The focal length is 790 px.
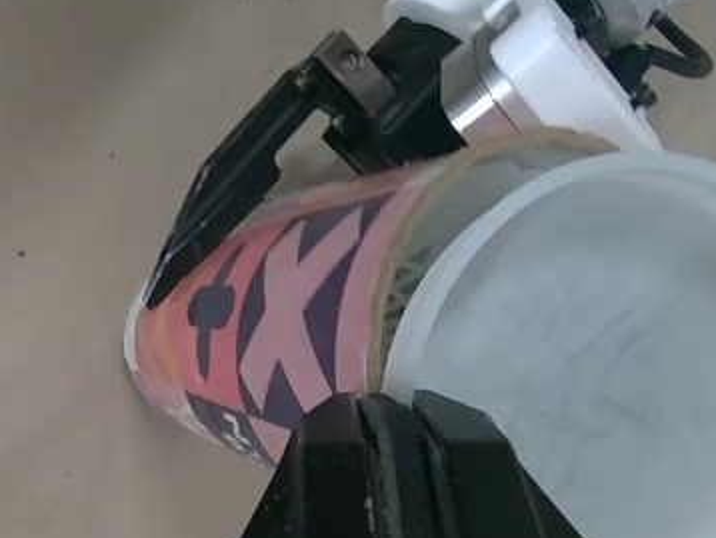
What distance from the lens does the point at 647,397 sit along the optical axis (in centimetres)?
12.3

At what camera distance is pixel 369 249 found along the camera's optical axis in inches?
4.42

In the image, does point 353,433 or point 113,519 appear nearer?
point 353,433

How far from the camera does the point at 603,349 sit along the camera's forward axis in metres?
0.122

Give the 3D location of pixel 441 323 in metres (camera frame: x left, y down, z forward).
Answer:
(-0.012, 0.008, 0.113)

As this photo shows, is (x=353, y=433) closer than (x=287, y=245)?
Yes

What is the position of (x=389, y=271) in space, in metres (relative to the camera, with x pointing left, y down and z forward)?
(-0.004, 0.000, 0.108)

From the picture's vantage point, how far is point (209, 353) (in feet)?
0.514

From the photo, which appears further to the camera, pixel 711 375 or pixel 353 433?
pixel 711 375

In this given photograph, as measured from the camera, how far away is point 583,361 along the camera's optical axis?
0.398 feet

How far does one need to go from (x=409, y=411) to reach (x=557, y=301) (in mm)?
44

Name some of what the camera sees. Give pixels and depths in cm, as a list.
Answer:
- translucent lid [635,383]: 12.3 cm

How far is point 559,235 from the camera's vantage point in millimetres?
116

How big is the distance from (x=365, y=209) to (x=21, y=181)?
0.143 m

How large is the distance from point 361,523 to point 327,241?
0.214 feet

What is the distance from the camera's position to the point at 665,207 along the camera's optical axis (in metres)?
0.115

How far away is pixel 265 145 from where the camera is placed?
0.610 ft

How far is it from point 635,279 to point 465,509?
0.066m
